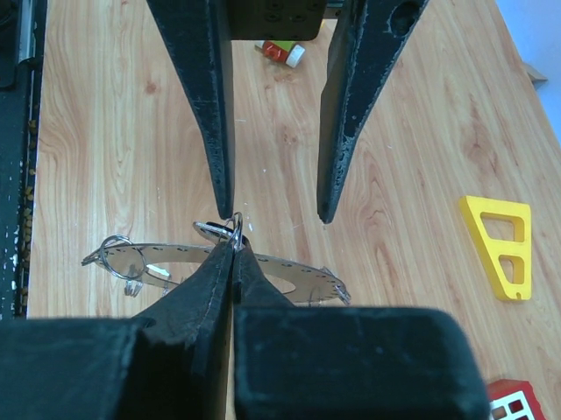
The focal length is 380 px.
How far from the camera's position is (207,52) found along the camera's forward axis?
0.355 feet

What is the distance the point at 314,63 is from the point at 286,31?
1.223 ft

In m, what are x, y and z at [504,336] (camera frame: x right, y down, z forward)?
(0.253, 0.144, 0.447)

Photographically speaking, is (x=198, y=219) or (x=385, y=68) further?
(x=198, y=219)

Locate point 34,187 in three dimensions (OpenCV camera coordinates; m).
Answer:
(-0.240, -0.022, 0.346)

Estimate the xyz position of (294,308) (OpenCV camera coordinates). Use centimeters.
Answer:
(0.1, 0.9, 3.5)

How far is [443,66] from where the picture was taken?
583 mm

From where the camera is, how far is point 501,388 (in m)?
0.40

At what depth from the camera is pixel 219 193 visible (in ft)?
0.47

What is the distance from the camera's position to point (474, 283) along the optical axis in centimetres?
46.1

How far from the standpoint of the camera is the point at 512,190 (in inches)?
20.99

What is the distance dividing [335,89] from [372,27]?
0.02m

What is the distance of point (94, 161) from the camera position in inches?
14.66

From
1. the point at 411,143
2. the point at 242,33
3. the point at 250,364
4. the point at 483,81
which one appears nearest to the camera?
the point at 250,364

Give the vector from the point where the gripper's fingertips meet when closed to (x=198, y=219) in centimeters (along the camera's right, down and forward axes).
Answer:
(-6.7, -0.8, 23.7)

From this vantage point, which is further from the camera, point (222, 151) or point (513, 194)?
point (513, 194)

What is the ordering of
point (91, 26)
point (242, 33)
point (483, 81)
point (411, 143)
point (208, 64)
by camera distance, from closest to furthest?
point (208, 64), point (242, 33), point (91, 26), point (411, 143), point (483, 81)

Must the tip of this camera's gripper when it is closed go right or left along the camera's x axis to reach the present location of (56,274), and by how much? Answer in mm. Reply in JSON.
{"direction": "left", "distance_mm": 186}

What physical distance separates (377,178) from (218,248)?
367 mm

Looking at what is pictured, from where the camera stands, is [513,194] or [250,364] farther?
[513,194]

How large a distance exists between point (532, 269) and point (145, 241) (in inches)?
18.41

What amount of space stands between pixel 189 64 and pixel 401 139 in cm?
43.9

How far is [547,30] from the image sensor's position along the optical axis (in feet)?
2.04

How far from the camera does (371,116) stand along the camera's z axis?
1.654 feet

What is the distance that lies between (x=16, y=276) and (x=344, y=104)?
13.23 inches

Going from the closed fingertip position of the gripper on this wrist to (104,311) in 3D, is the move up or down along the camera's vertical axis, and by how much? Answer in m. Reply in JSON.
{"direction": "down", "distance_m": 0.076}

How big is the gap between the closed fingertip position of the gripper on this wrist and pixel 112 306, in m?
0.24
